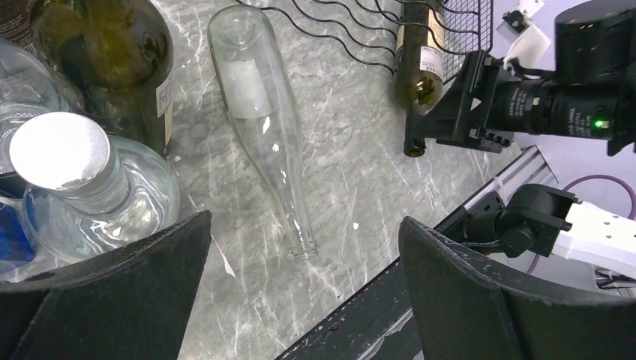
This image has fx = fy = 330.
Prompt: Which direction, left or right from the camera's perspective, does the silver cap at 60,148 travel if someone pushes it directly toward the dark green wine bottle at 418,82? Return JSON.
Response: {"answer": "right"}

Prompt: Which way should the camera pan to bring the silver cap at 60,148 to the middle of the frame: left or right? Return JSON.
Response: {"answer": "left"}

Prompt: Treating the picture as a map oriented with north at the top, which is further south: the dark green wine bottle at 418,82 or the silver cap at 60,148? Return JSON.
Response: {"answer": "the silver cap"}

